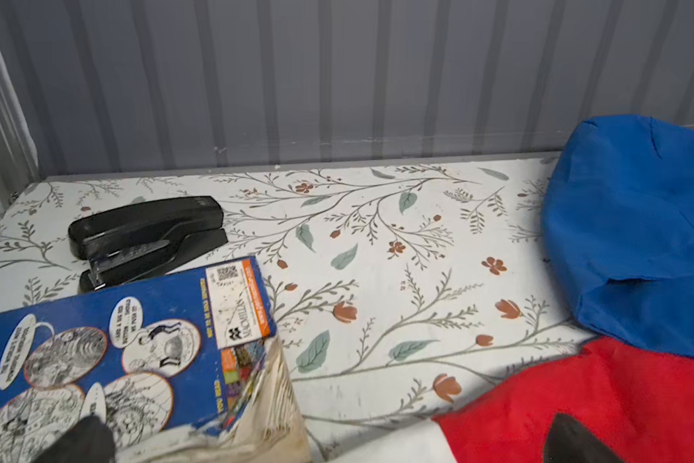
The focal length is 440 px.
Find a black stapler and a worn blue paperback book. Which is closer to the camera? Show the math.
Black stapler: at (145, 234), depth ~ 29.8 cm
Worn blue paperback book: at (46, 378), depth ~ 21.8 cm
Comparison: 21.8 < 29.8
Closer: worn blue paperback book
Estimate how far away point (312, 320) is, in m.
0.282
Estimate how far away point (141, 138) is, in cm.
46.5
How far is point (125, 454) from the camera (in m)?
0.181
